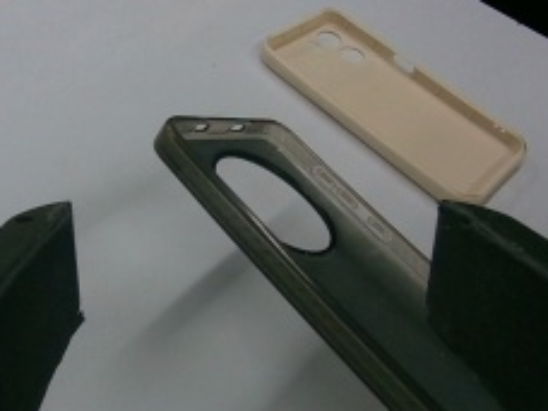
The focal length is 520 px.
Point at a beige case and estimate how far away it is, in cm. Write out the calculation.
Location: (455, 152)
Edge pixels: (281, 31), (501, 183)
Size in pixels = sqrt((501 - 281)^2 + (183 - 31)^2) = 267 px
True size: about 16.7 cm
Distance from the camera = focal length * true size / size in pixels = 520 * 16.7 / 267 = 32.5 cm
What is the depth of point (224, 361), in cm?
22.7
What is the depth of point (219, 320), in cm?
23.8
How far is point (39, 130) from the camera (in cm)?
28.8
